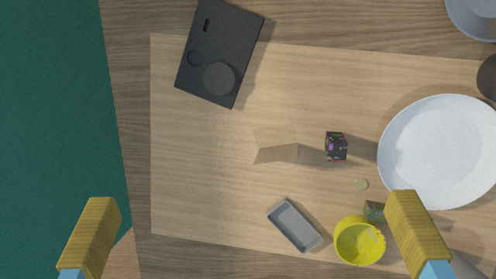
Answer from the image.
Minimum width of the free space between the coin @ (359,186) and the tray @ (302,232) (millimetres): 95 mm
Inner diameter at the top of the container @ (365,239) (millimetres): 73 mm
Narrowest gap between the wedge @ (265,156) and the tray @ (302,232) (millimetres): 76 mm
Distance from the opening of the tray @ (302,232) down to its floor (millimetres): 13 mm
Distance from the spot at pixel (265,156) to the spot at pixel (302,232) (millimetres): 171 mm
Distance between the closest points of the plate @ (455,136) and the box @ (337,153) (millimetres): 50 mm
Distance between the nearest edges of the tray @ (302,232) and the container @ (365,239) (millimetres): 17 mm
